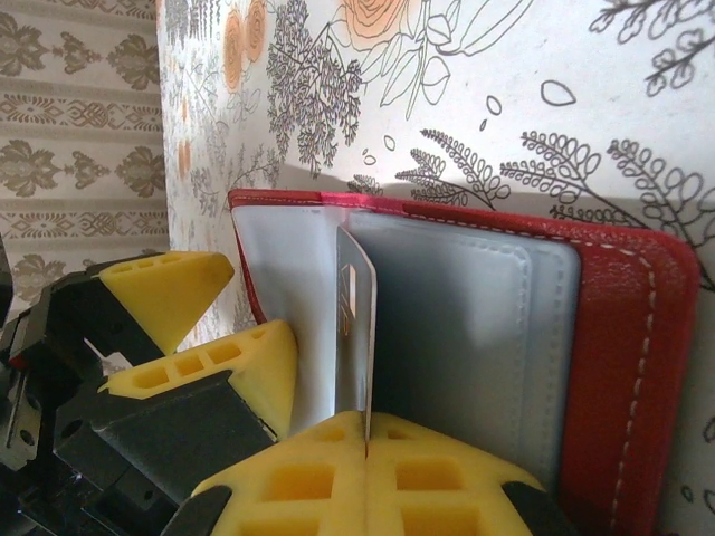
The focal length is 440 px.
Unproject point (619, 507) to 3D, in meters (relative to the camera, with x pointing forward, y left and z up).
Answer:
(0.061, -0.036, -0.034)

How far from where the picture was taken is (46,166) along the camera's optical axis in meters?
0.537

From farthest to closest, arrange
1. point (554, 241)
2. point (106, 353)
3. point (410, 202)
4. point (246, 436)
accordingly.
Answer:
point (106, 353)
point (246, 436)
point (410, 202)
point (554, 241)

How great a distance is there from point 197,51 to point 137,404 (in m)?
0.279

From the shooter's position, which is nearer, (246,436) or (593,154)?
(593,154)

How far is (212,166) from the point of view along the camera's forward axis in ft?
0.962

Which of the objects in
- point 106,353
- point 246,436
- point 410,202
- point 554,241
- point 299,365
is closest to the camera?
point 554,241

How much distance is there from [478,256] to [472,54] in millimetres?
40

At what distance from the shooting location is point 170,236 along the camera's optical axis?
1.778 feet

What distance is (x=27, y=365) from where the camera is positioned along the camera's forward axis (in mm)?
162

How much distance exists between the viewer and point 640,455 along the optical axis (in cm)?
5.8

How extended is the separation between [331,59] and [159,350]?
179 millimetres

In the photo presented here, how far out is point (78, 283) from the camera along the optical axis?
0.678 feet

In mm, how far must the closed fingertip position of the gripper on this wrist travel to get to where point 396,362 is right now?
18

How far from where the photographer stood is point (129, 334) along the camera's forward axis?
0.735ft

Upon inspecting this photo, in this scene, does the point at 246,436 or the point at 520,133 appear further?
the point at 246,436

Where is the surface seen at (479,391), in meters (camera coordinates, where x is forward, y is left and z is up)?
(0.080, -0.022, -0.023)

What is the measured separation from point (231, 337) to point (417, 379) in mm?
79

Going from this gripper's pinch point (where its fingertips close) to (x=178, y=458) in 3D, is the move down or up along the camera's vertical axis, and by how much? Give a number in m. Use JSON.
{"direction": "down", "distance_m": 0.019}

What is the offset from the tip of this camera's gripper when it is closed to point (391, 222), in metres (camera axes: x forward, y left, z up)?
(0.004, -0.006, 0.046)

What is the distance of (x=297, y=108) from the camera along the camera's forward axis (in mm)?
159

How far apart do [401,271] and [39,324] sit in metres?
0.160

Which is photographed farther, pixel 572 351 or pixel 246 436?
pixel 246 436

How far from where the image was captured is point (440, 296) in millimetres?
86

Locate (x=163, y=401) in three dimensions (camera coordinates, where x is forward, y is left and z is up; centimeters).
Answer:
(11.9, 5.4, -3.7)

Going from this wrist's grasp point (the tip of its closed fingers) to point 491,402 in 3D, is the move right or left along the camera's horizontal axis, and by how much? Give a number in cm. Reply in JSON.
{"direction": "right", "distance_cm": 2.2}
